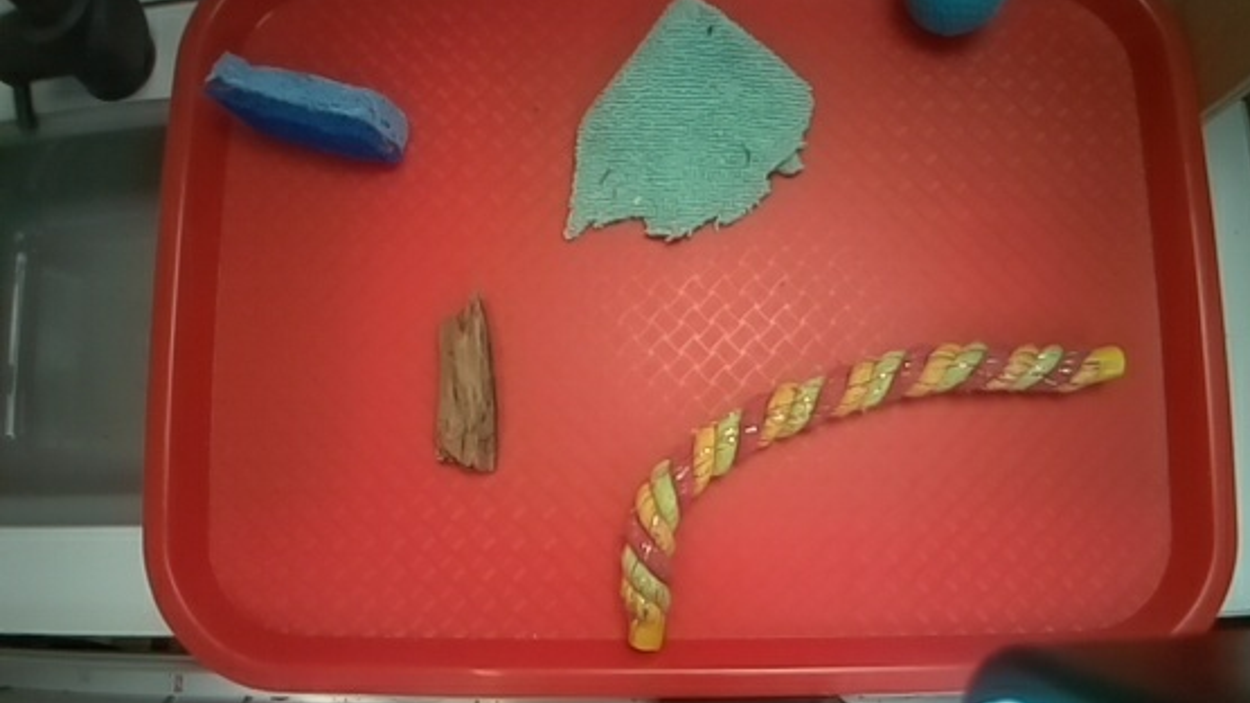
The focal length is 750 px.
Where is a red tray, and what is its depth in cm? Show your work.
Location: (674, 656)
Endpoints: (156, 308), (1217, 308)
Apparent span = 1217 - 156 = 1061 px
Physical span ≈ 41.5 cm
Depth = focal length × physical span / apparent span = 750 × 41.5 / 1061 = 29.3 cm
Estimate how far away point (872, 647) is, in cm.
27.4
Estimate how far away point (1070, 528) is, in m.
0.283
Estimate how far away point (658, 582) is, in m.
0.267
